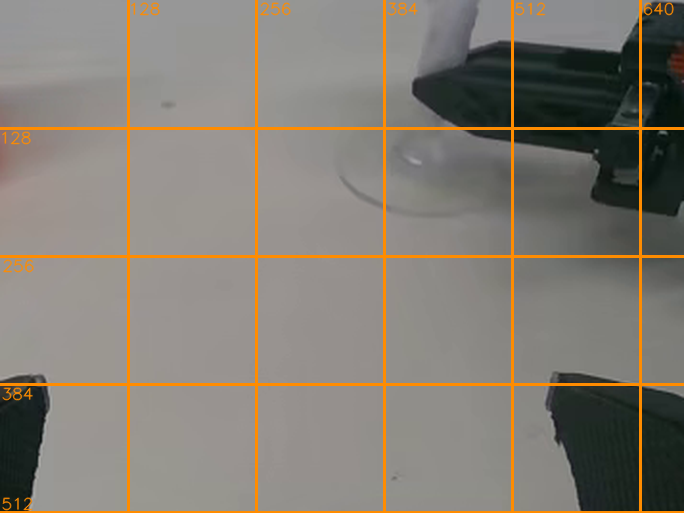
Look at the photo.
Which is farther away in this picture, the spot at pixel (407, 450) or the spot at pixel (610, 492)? The spot at pixel (407, 450).
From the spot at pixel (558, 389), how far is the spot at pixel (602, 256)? About 20.7 cm.
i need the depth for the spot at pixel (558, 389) About 10.8 cm.
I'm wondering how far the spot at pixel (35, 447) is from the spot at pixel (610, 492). About 7.1 cm.
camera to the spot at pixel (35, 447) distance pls About 9.4 cm.
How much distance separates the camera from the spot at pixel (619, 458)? About 9.0 cm.
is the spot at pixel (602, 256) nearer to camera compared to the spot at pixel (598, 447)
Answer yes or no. No.
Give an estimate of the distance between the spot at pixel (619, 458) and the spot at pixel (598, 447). About 0.5 cm.
